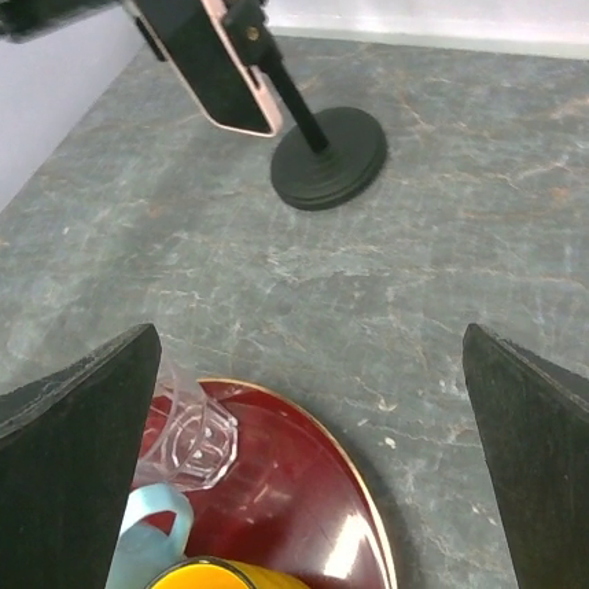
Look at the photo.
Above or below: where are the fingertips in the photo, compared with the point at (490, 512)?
In the photo, the fingertips are above the point at (490, 512).
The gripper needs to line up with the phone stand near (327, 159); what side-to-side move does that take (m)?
Looks like 0.013 metres to the right.
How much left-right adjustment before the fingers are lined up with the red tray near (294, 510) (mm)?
Close to 13 millimetres to the left.
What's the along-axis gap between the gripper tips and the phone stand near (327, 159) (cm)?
Roughly 29.8 centimetres.
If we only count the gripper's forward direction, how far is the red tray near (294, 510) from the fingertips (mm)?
The red tray near (294, 510): 22 millimetres.
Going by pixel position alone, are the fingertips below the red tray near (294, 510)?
No.
